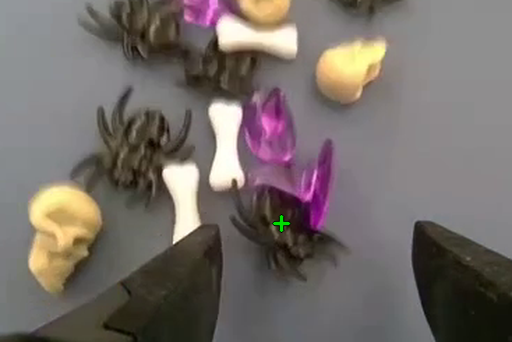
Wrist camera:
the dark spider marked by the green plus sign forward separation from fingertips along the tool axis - 10 millimetres
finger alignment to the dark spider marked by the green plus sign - 8 millimetres left, 3 millimetres up
